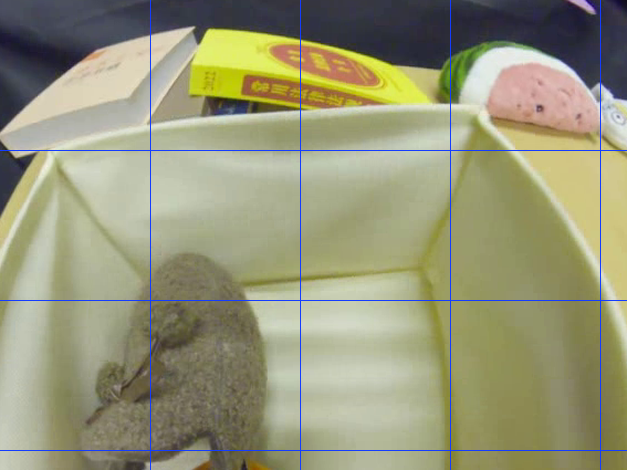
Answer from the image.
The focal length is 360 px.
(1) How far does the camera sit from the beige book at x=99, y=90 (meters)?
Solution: About 0.282 m.
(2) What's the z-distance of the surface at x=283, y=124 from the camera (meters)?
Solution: About 0.134 m.
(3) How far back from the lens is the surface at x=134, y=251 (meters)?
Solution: About 0.187 m.
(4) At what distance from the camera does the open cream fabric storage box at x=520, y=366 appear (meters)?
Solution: About 0.127 m.
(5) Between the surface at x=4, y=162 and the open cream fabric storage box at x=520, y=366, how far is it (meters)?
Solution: About 1.027 m.
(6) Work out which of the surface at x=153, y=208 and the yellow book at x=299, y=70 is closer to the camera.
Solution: The surface at x=153, y=208.
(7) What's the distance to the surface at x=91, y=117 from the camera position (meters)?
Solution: About 0.264 m.
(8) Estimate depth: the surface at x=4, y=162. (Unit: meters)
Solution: About 0.630 m.
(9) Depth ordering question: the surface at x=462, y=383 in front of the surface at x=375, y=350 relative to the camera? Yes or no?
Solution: Yes.
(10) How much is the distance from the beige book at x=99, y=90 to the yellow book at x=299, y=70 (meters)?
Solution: About 0.198 m.
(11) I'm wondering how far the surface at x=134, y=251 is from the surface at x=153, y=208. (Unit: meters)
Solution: About 0.042 m.
